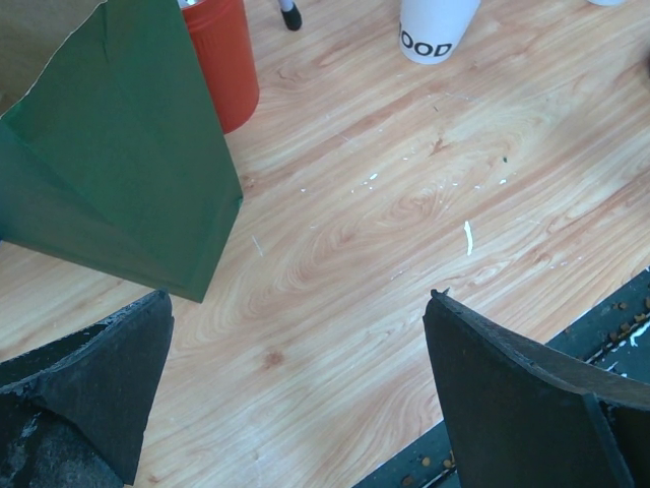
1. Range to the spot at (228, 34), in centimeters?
35.5 centimeters
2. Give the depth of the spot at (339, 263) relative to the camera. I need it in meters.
0.402 meters
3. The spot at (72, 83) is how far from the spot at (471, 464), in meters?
0.181 meters
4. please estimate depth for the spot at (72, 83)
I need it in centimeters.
15.9 centimeters
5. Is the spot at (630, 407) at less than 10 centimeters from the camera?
yes
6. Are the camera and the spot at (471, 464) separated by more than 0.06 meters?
yes
